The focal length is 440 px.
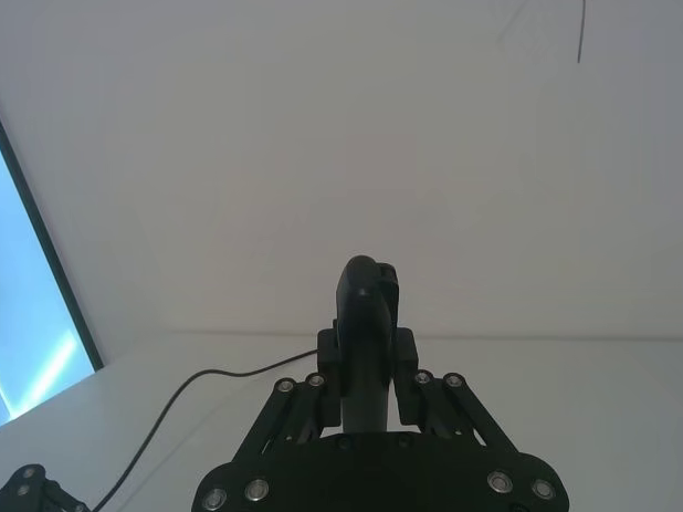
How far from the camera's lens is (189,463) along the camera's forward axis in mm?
415

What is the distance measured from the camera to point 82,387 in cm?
61.0

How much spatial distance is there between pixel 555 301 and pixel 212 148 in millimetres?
505

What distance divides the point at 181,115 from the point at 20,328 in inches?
32.42

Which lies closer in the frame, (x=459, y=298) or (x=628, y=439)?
(x=628, y=439)

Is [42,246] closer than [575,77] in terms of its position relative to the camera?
No

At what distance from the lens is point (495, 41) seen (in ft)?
1.470

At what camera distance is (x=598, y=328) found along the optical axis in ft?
1.709

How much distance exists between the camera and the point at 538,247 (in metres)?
0.511

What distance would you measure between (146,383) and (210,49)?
45.3cm

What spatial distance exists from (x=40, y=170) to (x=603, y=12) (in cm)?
89.0

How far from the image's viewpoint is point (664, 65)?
15.90 inches

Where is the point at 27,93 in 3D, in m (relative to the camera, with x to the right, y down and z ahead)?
(-0.529, -0.274, 0.733)

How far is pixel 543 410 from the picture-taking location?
396 millimetres

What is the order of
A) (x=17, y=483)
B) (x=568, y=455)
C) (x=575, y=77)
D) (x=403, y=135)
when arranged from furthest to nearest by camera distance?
(x=403, y=135), (x=575, y=77), (x=568, y=455), (x=17, y=483)

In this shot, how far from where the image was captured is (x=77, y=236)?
2.692 feet

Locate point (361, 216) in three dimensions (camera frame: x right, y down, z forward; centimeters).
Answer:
(2.7, -5.3, 58.0)

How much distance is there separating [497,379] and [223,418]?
0.963 ft

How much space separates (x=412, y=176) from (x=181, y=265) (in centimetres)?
42.8

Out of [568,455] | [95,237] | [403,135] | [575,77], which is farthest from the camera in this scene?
[95,237]

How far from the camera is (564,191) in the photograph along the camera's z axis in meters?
0.479

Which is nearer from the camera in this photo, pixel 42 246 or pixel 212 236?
pixel 212 236

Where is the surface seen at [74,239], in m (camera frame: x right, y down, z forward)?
(-0.508, -0.032, 0.828)
